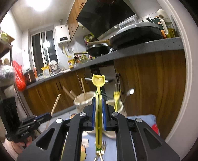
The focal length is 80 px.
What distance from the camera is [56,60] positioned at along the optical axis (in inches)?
70.09

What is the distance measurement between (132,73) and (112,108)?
1.157ft

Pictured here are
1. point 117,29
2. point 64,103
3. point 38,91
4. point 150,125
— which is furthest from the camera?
point 64,103

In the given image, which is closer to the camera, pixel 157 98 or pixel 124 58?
pixel 157 98

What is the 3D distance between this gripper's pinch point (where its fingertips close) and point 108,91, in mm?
557

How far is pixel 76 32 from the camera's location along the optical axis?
1.333 meters

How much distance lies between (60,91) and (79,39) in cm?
131.2

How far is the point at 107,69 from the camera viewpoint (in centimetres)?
57.9

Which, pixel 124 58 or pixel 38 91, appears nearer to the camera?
pixel 124 58

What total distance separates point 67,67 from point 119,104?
1.771 meters

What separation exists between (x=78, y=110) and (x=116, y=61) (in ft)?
1.217

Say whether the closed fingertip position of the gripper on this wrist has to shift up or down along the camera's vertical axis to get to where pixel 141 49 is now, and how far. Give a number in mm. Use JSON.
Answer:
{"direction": "up", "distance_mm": 173}

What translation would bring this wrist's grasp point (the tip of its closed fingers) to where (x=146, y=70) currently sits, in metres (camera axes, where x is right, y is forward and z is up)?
(0.229, 0.179, 0.087)

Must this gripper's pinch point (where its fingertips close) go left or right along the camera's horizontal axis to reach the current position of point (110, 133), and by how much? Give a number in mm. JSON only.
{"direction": "right", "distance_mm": 39}

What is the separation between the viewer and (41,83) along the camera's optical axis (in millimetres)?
1096

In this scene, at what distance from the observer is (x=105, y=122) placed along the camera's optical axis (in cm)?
7.2

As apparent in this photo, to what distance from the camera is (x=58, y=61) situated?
5.623 ft

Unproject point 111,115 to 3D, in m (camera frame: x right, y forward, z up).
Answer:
(0.015, 0.078, -0.039)

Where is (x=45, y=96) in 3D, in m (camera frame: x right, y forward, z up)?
(-0.970, 1.144, -0.290)

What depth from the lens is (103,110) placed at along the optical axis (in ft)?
0.307

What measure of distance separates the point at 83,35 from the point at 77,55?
522 millimetres

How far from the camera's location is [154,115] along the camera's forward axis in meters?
0.237

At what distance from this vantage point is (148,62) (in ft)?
0.926

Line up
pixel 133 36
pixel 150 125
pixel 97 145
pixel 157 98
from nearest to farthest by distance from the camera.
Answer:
pixel 97 145 → pixel 150 125 → pixel 133 36 → pixel 157 98

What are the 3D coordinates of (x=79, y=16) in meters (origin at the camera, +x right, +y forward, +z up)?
(-0.328, 0.942, 1.116)

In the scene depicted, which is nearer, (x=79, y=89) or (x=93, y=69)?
(x=93, y=69)

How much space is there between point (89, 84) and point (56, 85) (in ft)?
2.238
